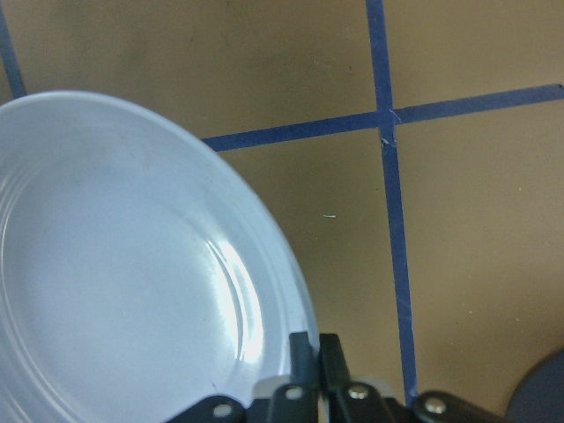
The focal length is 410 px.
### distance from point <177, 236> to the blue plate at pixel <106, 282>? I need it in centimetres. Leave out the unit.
4.0

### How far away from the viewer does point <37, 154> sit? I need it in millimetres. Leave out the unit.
168

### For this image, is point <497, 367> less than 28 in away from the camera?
Yes.

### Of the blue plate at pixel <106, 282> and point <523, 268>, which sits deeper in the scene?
point <523, 268>

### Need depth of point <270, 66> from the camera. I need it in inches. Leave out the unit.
10.1

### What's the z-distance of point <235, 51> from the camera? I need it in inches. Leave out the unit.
10.1

